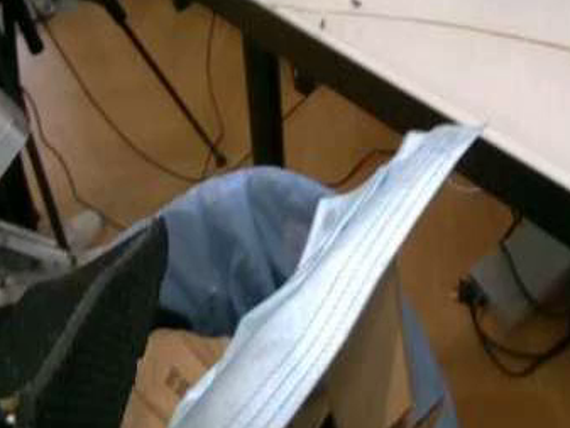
**Tell me: the point at <227, 54> or the point at <22, 398>, which is nearer the camera?**
Looking at the point at <227, 54> and the point at <22, 398>, what sits nearer the lens is the point at <22, 398>.

**Of the point at <27, 195> and the point at <129, 193>, is the latter farther from the camera?**
yes

**Is the point at <36, 357> nearer to the point the photo was taken from than the point at <413, 98>?**
yes

